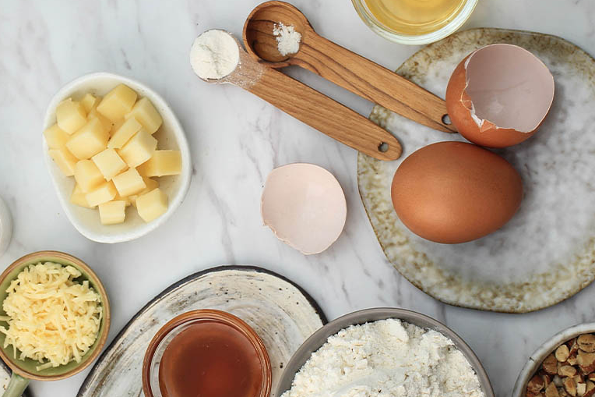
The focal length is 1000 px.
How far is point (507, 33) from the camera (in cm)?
46.0
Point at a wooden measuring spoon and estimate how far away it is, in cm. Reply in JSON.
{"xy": [341, 66], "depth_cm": 47.0}
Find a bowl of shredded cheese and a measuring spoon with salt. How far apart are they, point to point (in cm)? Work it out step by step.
Bowl of shredded cheese: at (44, 324), depth ≈ 45.9 cm
Measuring spoon with salt: at (287, 95), depth ≈ 47.1 cm
Difference across the image ≈ 15.5 cm
Depth difference = 47.1 - 45.9 = 1.2 cm
Total distance = sqrt(difference across the image^2 + depth difference^2) = sqrt(15.5^2 + 1.2^2) = 15.5 cm
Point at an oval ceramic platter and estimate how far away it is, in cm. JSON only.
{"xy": [550, 172], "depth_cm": 45.7}
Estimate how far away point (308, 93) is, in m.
0.47
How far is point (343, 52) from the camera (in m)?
0.47
